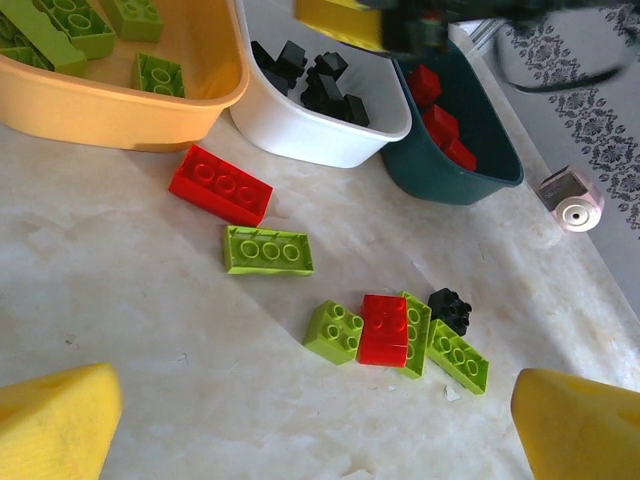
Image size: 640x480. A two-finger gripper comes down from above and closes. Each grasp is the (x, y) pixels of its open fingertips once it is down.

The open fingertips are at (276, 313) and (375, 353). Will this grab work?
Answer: No

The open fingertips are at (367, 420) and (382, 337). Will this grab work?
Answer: No

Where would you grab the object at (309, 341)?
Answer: [[297, 284], [361, 387]]

